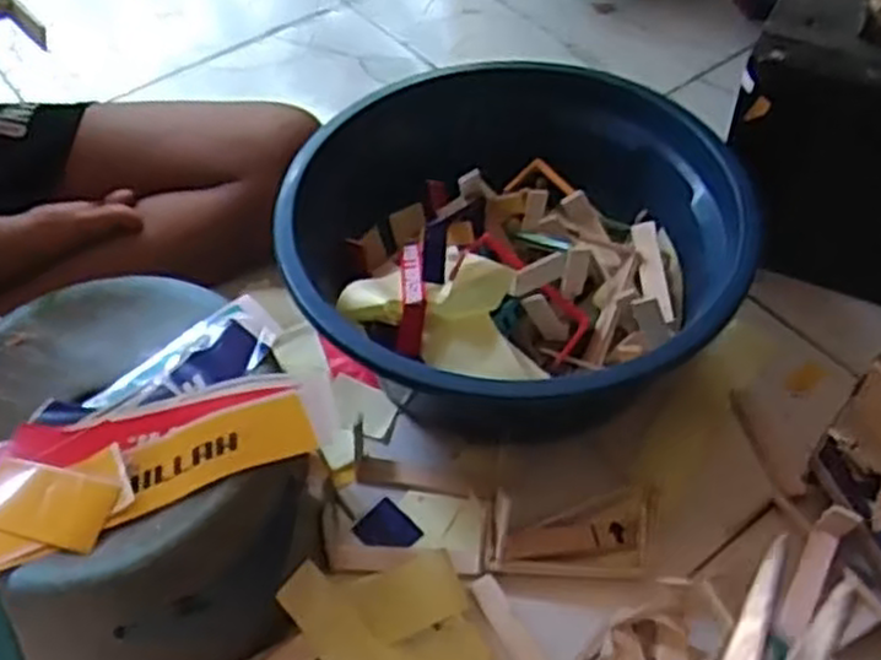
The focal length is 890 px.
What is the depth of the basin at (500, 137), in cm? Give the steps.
Edge pixels: (273, 249), (761, 249)
Real span ≈ 39.7 cm
Span in the image = 761 − 273 = 488 px
Depth = focal length × real span ÷ span in the image = 890 × 39.7 ÷ 488 = 72.4 cm
